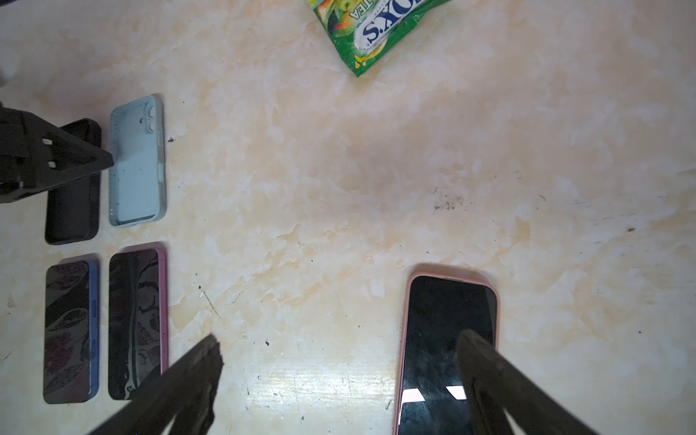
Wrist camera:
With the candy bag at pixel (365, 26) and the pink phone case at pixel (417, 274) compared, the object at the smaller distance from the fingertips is the pink phone case.
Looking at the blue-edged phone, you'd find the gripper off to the right in this shot.
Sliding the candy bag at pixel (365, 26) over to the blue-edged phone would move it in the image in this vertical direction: down.
